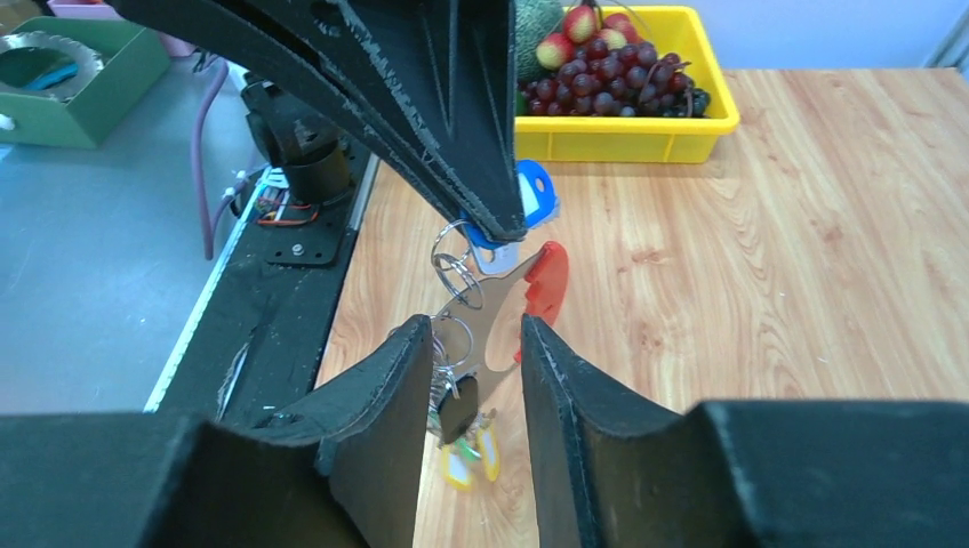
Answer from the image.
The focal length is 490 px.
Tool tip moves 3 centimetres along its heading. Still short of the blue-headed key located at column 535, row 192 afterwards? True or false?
True.

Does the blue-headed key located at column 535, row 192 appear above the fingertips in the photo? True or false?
True.

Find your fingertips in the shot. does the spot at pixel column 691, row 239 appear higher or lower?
Higher.

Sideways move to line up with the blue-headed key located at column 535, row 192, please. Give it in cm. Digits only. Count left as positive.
-2.5

